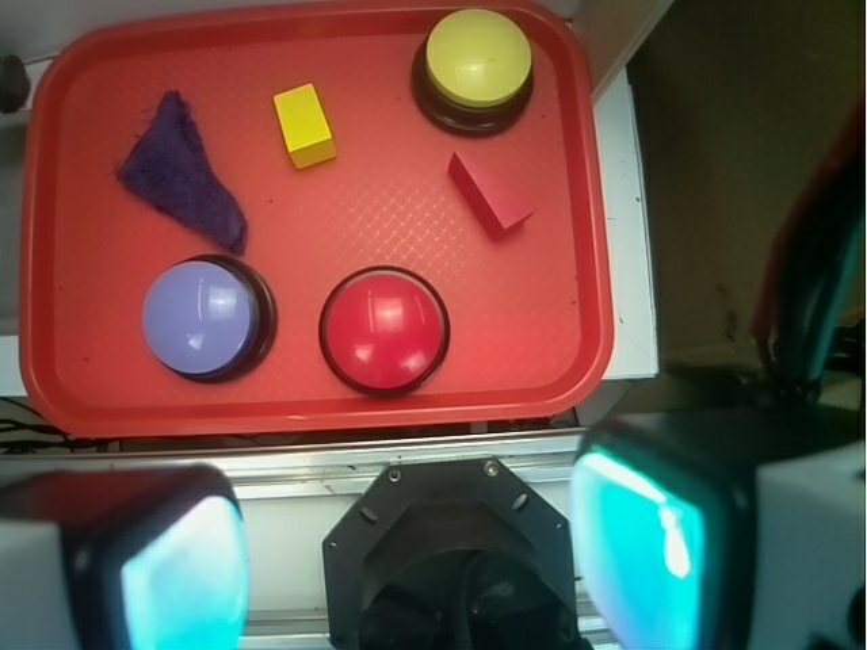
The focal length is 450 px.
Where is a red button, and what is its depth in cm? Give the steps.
Position in the image: (384, 327)
Edge pixels: (320, 331), (449, 331)
Size in the image = 449 − 320 = 129 px
Physical size ≈ 8.5 cm
Depth = focal length × physical size / size in the image = 450 × 8.5 / 129 = 29.7 cm
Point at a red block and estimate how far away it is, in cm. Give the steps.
Position in the image: (489, 194)
Edge pixels: (462, 155), (515, 227)
Size in the image = √((515 − 462)² + (227 − 155)²) = 89 px
Physical size ≈ 6.0 cm
Depth = focal length × physical size / size in the image = 450 × 6.0 / 89 = 30.3 cm
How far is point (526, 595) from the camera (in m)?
0.205
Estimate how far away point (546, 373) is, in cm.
31.5
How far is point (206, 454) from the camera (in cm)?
30.1
